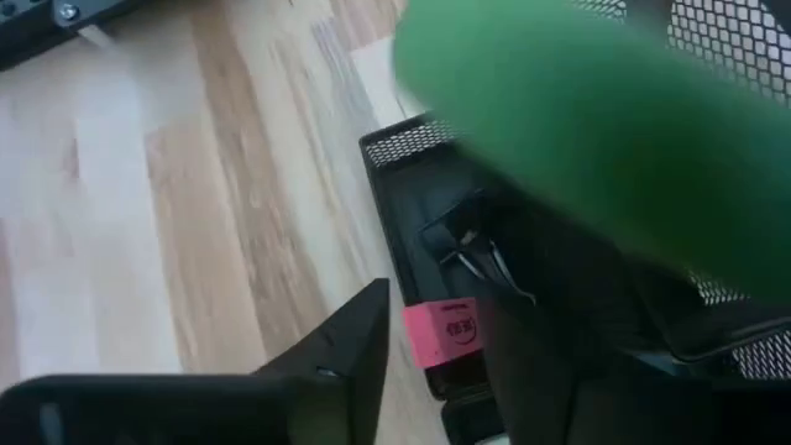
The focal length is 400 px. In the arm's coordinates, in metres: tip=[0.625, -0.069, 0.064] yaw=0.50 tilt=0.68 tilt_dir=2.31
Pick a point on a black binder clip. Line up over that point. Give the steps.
Black binder clip: pixel (476, 252)
Where the gripper would land: (443, 305)
Offset right in the picture ≈ 0.013 m
Offset up in the picture ≈ 0.024 m
Picture right, in the arm's axes = (cos(yaw), sin(yaw)) = (cos(0.50), sin(0.50)) = (0.878, 0.479)
Picture up, in the arm's axes = (-sin(yaw), cos(yaw)) = (-0.479, 0.878)
Move = offset right × picture right + offset up × picture up = 0.013 × (0.878, 0.479) + 0.024 × (-0.479, 0.878) = (0.000, 0.027) m
New position = tip + move = (0.625, -0.069) + (0.000, 0.027) = (0.625, -0.042) m
Distance to move = √(0.000² + 0.027²) = 0.027 m
Lined up to begin with (within 0.02 m)? 0.027 ≥ 0.02, so no
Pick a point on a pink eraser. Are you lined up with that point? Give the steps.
Pink eraser: pixel (448, 333)
Where the gripper would land: (443, 305)
Offset right in the picture ≈ 0.001 m
Offset up in the picture ≈ -0.009 m
Picture right, in the arm's axes = (cos(yaw), sin(yaw)) = (cos(0.50), sin(0.50)) = (0.878, 0.479)
Picture up, in the arm's axes = (-sin(yaw), cos(yaw)) = (-0.479, 0.878)
Move = offset right × picture right + offset up × picture up = 0.001 × (0.878, 0.479) + (-0.009) × (-0.479, 0.878) = (0.005, -0.007) m
New position = tip + move = (0.625, -0.069) + (0.005, -0.007) = (0.630, -0.076) m
Distance to move = √(0.005² + (-0.007)²) = 0.009 m
Lined up (within 0.02 m)? 0.009 < 0.02, so yes
